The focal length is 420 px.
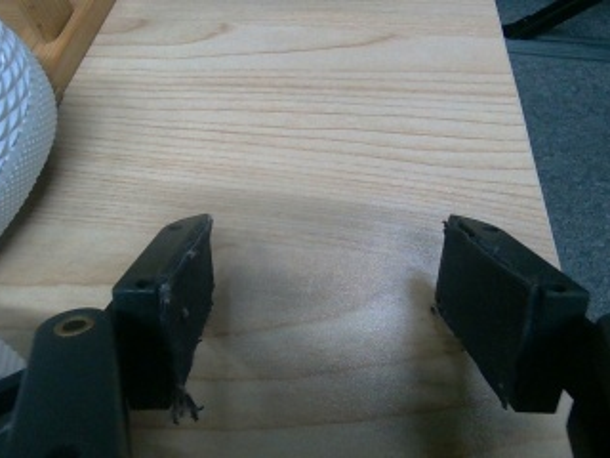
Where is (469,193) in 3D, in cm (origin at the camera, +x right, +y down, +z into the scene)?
(4.9, -1.1, 12.7)

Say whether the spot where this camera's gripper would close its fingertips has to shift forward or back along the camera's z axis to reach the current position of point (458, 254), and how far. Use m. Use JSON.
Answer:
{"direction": "back", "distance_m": 0.028}

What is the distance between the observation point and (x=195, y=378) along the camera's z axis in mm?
97

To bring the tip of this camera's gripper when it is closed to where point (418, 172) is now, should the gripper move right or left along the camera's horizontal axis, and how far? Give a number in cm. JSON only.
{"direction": "right", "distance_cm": 3.1}

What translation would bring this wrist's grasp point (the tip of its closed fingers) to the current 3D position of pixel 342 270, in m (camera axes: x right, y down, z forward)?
(0.007, 0.005, 0.000)

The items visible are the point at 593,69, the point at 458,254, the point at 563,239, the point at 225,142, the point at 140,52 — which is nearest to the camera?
the point at 458,254

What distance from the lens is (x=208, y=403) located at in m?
0.10

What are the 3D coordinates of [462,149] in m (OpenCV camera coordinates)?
(0.050, -0.025, 0.135)

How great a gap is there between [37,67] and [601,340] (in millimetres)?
139

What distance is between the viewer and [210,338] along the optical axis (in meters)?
0.10

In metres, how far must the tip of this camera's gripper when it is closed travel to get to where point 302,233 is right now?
0.008

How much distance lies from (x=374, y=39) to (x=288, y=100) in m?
0.05

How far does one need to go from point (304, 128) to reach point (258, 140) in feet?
0.05

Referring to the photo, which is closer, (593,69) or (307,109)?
(307,109)

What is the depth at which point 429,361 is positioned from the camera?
0.10 m

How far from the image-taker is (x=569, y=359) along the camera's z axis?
68mm

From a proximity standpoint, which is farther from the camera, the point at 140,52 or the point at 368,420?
the point at 140,52

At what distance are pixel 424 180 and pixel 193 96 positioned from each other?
83mm

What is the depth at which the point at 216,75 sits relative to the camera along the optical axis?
148 mm

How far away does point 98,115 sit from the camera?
0.14 m

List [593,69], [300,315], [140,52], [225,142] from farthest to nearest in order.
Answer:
[593,69]
[140,52]
[225,142]
[300,315]

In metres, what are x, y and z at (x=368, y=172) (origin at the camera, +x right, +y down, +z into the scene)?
(0.020, -0.017, 0.129)

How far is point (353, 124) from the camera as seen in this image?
0.454ft

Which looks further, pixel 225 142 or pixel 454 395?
pixel 225 142

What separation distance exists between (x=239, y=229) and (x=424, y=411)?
0.07 meters

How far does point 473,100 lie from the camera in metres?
0.15

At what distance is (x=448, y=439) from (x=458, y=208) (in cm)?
6.2
